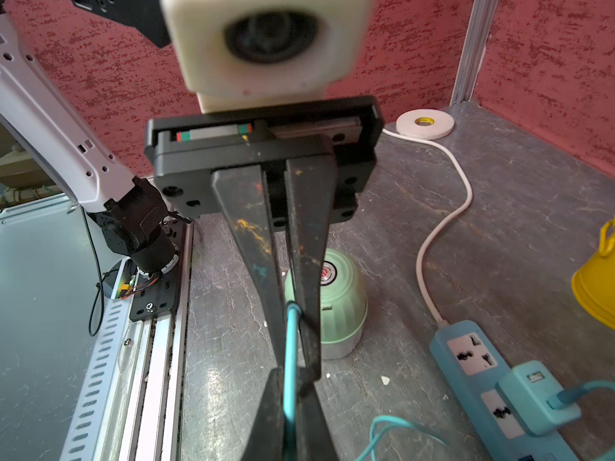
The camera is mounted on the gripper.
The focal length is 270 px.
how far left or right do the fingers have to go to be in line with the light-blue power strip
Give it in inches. right 7.1 inches
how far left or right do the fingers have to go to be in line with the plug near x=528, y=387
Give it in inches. right 7.4 inches
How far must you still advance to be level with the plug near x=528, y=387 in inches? about 3.1 inches
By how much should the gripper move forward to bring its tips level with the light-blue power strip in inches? about 4.9 inches
